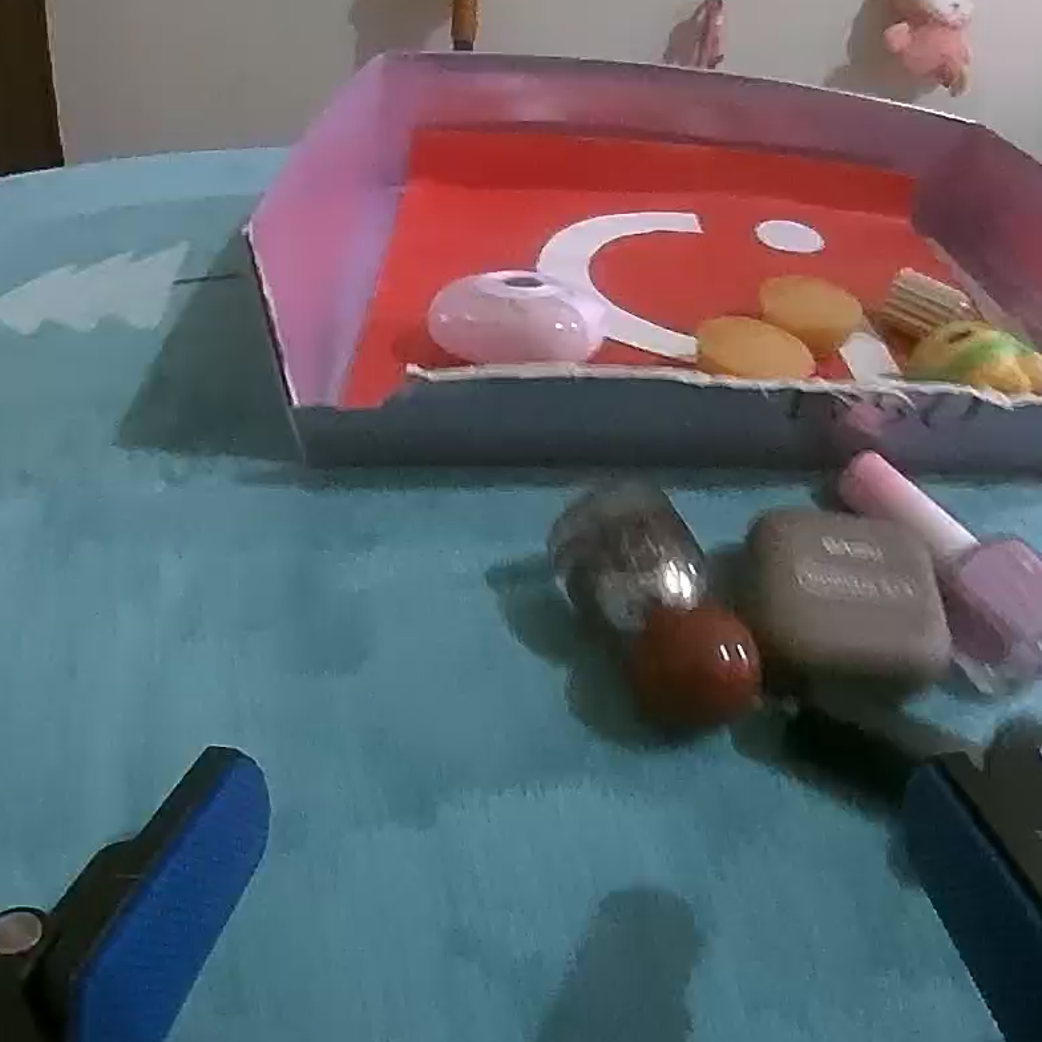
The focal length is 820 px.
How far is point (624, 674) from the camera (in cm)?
17.6
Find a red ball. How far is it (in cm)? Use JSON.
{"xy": [694, 669], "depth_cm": 15.6}
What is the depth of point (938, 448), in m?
0.23
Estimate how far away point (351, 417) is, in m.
0.20
